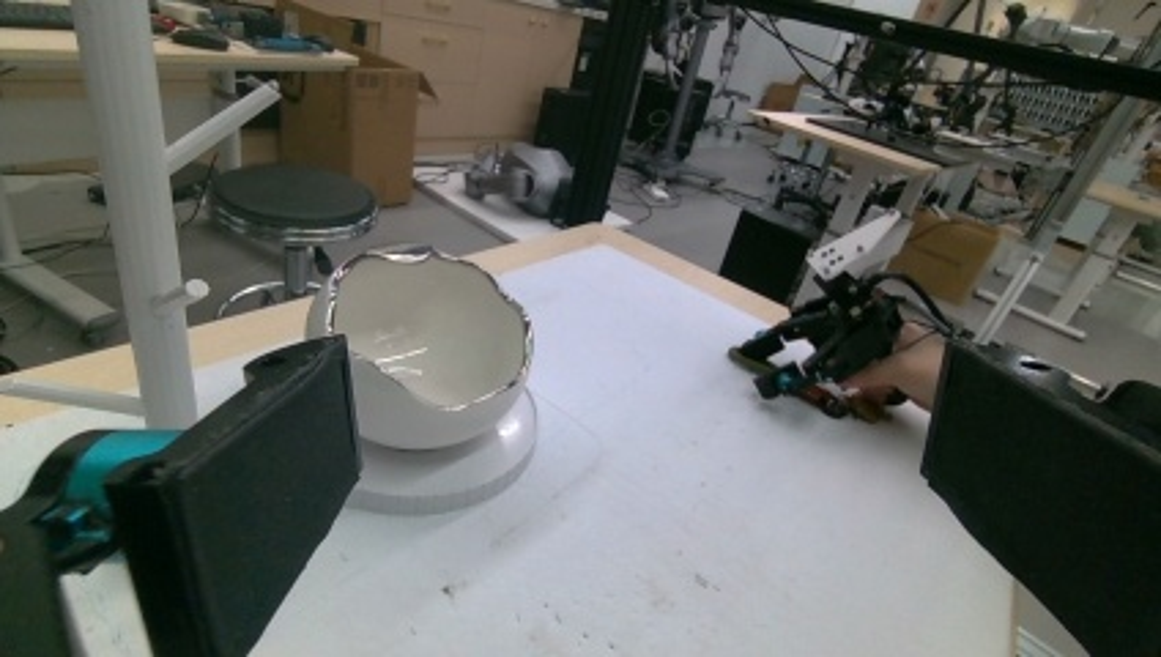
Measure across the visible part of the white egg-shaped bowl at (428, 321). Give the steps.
True size ≈ 12.5 cm
Opposite edges: (376, 251), (475, 434)
Size in the image = √((475 − 376)² + (434 − 251)²) = 208 px
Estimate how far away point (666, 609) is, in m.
0.327
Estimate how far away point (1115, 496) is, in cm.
6.1
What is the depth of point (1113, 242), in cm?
285.6
